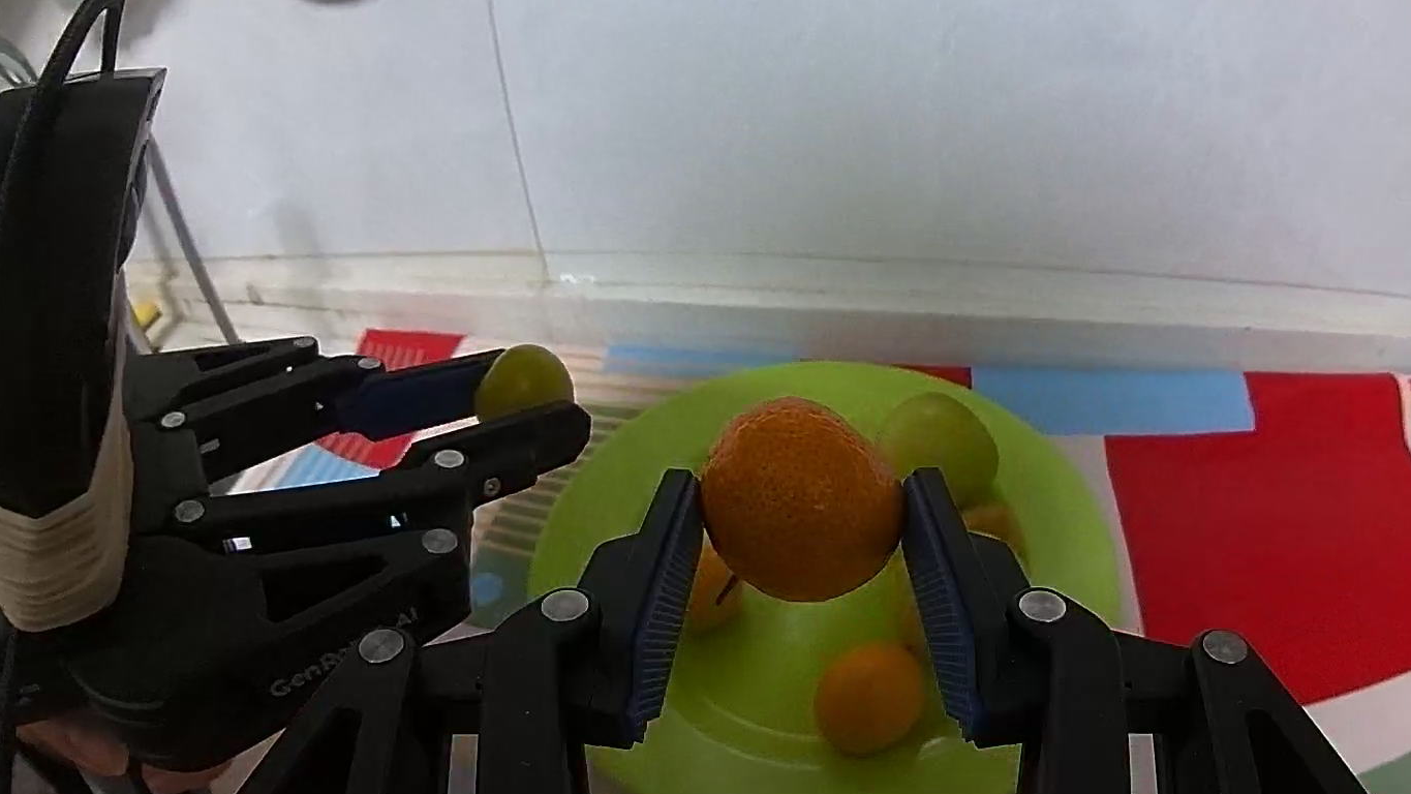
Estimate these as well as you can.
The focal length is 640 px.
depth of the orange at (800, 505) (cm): 10.0
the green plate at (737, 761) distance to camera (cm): 16.2
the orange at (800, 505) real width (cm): 3.6
